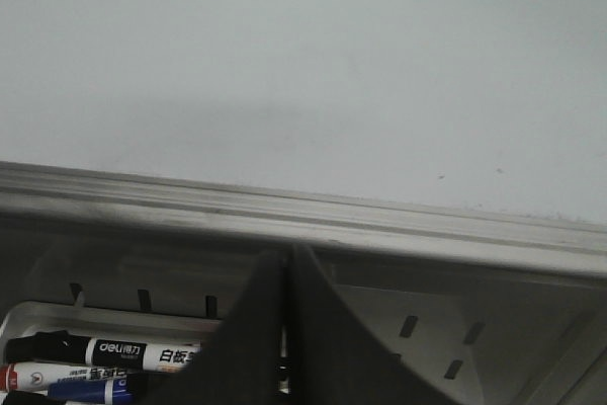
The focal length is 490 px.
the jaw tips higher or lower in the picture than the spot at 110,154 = lower
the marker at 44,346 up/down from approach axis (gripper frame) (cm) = 13.5 down
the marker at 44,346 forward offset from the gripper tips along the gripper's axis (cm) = 13.3
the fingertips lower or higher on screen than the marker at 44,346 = higher
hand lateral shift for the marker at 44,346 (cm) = 13.9 to the left
